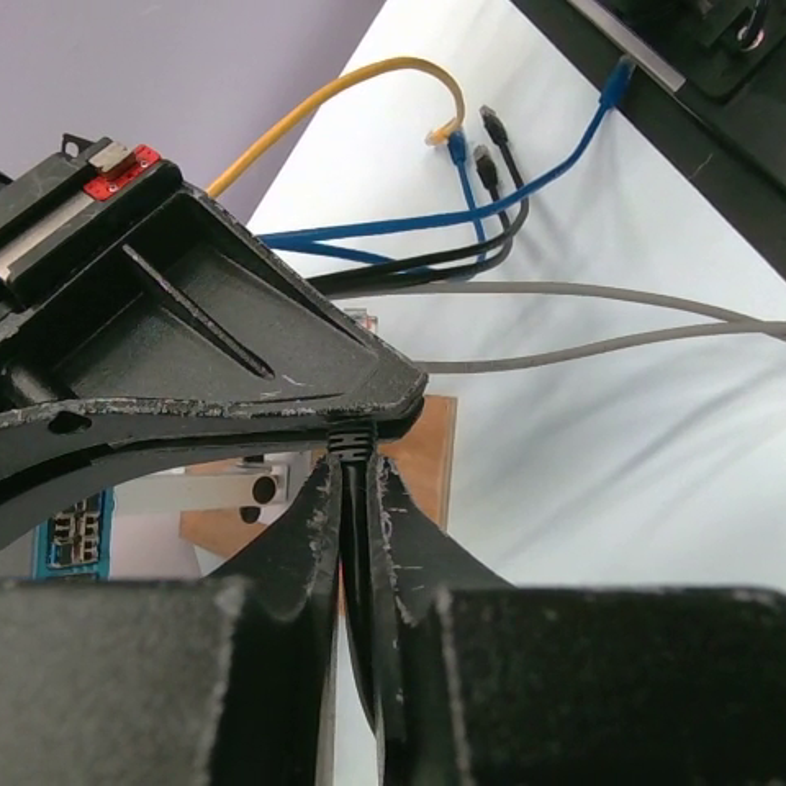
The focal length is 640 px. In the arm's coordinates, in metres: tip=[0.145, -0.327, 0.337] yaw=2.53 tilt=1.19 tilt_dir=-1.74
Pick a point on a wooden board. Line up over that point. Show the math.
Wooden board: pixel (421, 454)
Going straight down, the gripper lands at: (777, 468)
Offset right in the picture ≈ -0.266 m
Offset up in the picture ≈ 0.015 m
Picture right, in the arm's axes = (cos(yaw), sin(yaw)) = (cos(2.53), sin(2.53)) = (-0.819, 0.574)
Picture up, in the arm's axes = (-sin(yaw), cos(yaw)) = (-0.574, -0.819)
Move = offset right × picture right + offset up × picture up = -0.266 × (-0.819, 0.574) + 0.015 × (-0.574, -0.819) = (0.209, -0.165) m
Target = tip + move = (0.145, -0.327) + (0.209, -0.165) = (0.354, -0.492) m
Length of the move = √(0.209² + (-0.165)²) = 0.266 m
Lined up before the move (within 0.02 m)? 0.266 ≥ 0.02, so no
